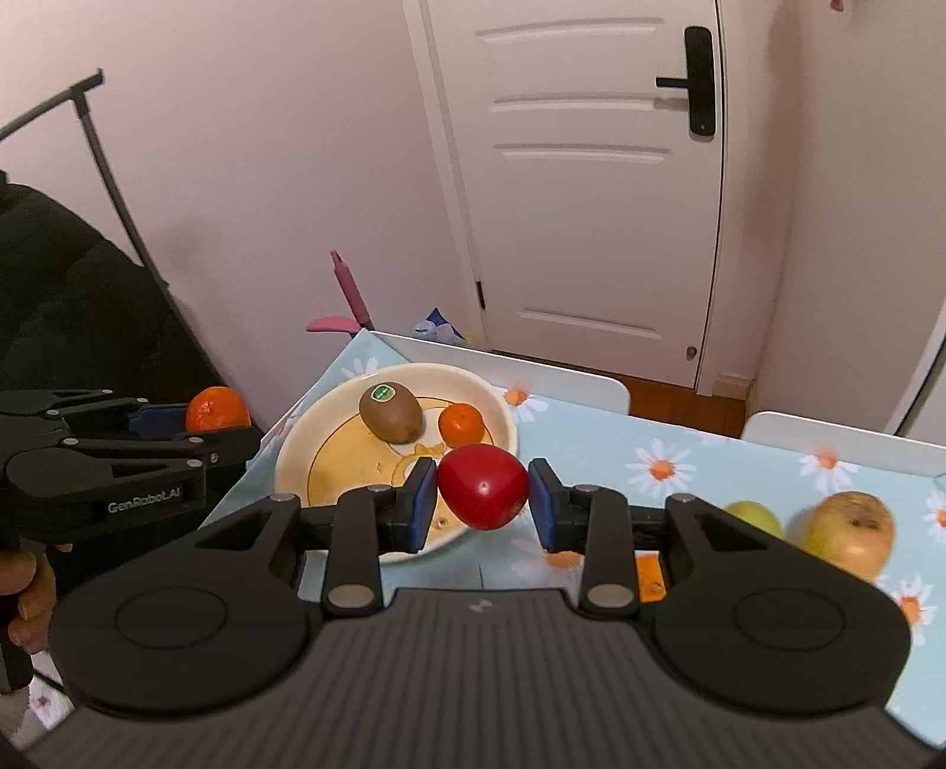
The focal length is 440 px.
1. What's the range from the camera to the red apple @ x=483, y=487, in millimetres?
About 128 mm.
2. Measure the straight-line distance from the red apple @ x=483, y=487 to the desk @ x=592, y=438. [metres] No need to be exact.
Somewhere around 0.25 m.
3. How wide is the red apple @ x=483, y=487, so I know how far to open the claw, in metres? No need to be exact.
Around 0.03 m, I'd say.
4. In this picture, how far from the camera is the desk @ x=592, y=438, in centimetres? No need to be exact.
Approximately 36 cm.
